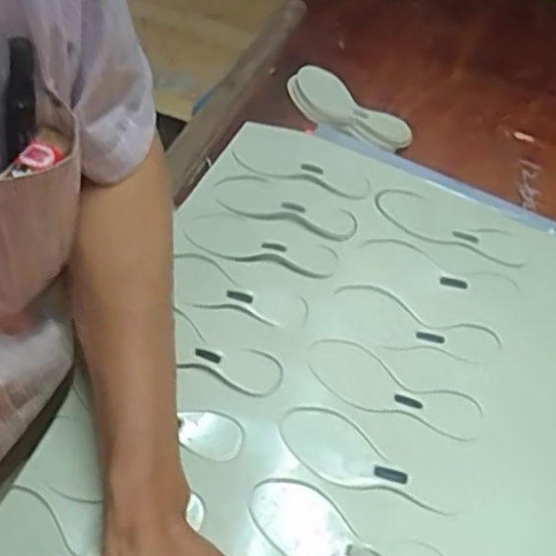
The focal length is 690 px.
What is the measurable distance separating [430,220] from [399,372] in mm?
160

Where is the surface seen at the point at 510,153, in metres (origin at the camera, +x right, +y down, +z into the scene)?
(0.250, -0.134, 0.760)

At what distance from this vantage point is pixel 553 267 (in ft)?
1.964

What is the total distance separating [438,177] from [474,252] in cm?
10.0

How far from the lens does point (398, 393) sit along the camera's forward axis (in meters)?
0.506

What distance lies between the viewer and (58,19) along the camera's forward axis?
31.4cm

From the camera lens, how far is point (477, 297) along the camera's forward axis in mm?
568

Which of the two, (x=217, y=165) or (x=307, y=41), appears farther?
(x=307, y=41)

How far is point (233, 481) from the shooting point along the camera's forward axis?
452mm

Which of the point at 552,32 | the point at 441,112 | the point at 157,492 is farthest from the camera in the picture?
the point at 552,32

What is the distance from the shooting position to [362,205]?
24.19 inches

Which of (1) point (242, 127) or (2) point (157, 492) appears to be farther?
(1) point (242, 127)

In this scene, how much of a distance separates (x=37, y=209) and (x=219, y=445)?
21.9 centimetres

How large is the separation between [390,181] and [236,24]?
27.12 inches

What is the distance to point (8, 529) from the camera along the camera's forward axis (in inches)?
16.38

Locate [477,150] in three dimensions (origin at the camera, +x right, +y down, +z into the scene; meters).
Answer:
(0.209, -0.134, 0.740)

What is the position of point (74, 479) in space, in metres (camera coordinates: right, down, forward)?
(-0.133, 0.131, 0.437)

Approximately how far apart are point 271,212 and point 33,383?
281 mm

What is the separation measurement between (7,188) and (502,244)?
0.437 metres

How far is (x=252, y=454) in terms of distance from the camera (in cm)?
46.5

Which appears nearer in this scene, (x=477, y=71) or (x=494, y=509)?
(x=494, y=509)

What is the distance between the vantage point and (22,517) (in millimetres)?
421

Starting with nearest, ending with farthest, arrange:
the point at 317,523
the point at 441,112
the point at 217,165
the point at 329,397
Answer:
the point at 317,523, the point at 329,397, the point at 217,165, the point at 441,112
